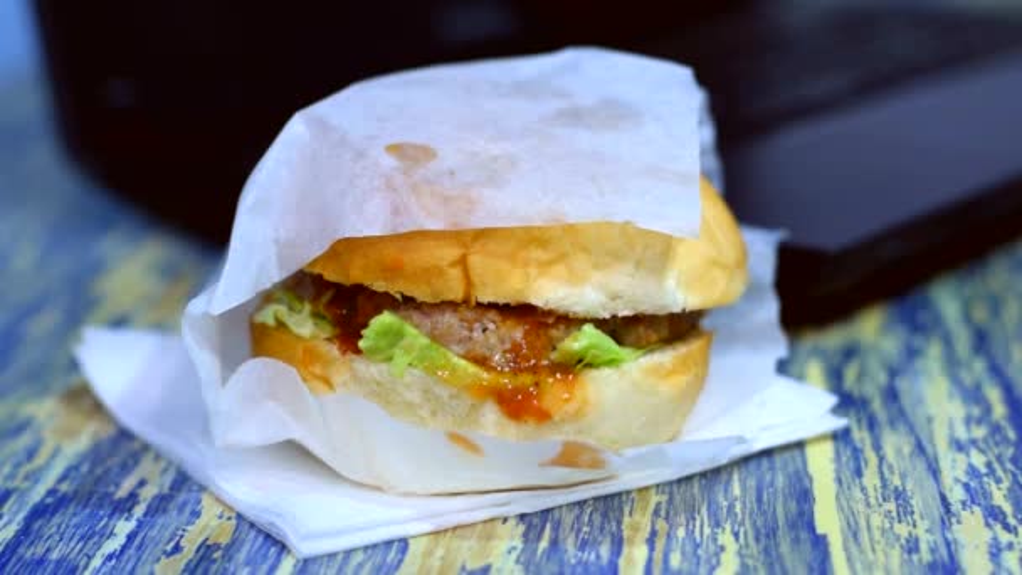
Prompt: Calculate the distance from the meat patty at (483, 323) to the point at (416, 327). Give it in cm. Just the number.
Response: 1.6

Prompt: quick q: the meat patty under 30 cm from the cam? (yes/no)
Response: No

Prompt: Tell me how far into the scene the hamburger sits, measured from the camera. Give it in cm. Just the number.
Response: 45.5

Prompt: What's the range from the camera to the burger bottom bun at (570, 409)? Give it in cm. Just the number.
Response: 45.3

